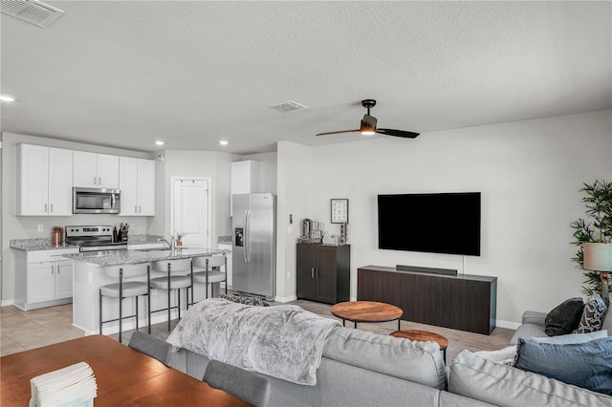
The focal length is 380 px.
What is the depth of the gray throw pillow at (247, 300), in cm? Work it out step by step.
Edges: (219, 296), (267, 302)
True span ≈ 35.7 cm
Span in pixels = √((267 − 219)² + (302 − 296)²) = 48 px
Depth = focal length × true span / span in pixels = 380 × 35.7 / 48 = 282.6 cm
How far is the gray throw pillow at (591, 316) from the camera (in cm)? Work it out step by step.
Edges: (599, 294), (586, 333)
True span ≈ 29.7 cm
Span in pixels = √((599 − 586)² + (333 − 294)²) = 41 px
Depth = focal length × true span / span in pixels = 380 × 29.7 / 41 = 275.3 cm
